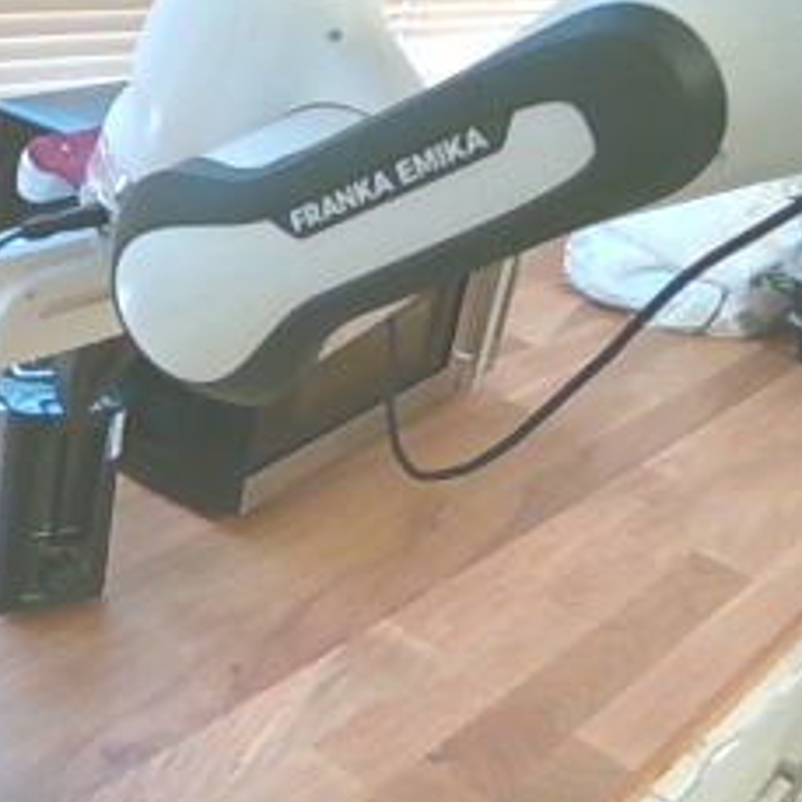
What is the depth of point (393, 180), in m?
0.460
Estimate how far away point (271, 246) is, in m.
0.498
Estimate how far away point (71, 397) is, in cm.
79.9
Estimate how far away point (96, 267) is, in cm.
67.9
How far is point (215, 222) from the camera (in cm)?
50.8
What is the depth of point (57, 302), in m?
0.692
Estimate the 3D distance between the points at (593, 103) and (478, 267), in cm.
7.0
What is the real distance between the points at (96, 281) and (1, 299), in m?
0.051
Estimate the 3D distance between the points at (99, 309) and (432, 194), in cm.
29.1
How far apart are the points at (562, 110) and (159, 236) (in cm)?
16.5
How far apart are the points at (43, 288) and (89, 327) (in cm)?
6.1
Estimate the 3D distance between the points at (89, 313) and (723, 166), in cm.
36.4
